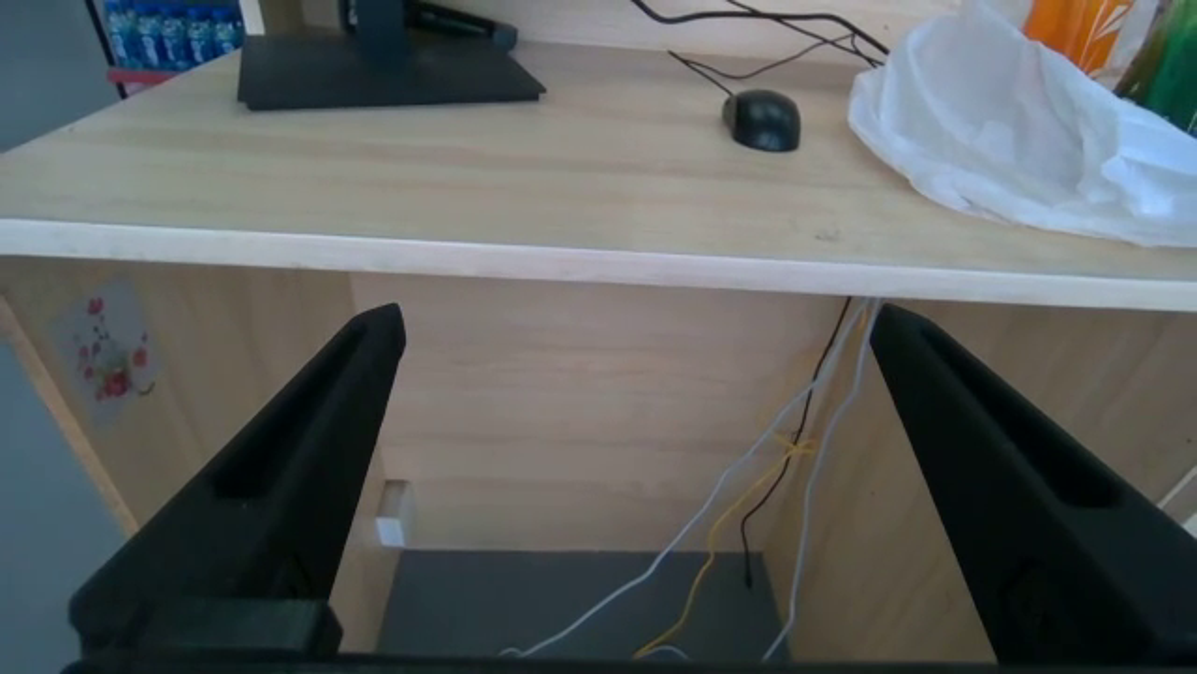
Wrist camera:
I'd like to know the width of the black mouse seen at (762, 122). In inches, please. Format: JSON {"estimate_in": 2.3}
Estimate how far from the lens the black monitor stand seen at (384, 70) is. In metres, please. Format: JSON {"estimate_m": 0.494}
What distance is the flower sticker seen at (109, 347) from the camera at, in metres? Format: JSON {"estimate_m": 0.439}
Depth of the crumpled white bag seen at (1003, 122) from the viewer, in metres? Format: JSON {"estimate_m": 0.360}
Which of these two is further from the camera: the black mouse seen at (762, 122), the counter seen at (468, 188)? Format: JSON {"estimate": "black mouse"}
